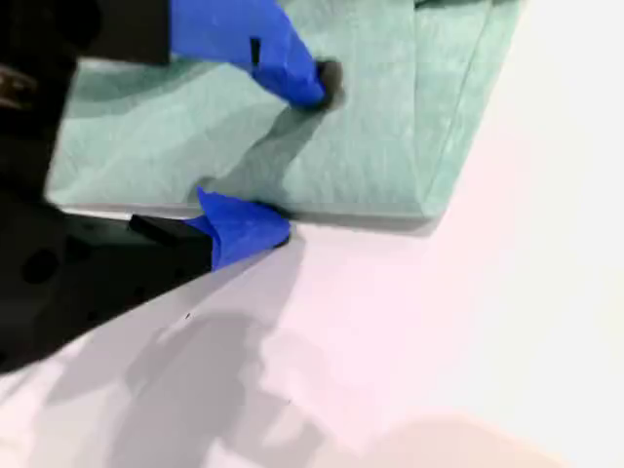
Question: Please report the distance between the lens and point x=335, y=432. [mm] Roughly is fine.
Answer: About 120 millimeters.

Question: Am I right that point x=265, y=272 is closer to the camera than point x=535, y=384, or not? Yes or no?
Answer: No.

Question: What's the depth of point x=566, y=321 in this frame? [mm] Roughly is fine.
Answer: About 113 millimeters.

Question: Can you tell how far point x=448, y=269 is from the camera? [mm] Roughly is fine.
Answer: About 128 millimeters.

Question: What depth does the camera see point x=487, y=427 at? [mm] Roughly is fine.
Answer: About 110 millimeters.

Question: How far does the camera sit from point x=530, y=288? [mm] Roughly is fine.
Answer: About 119 millimeters.

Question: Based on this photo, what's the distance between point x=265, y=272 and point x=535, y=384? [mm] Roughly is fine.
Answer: About 89 millimeters.

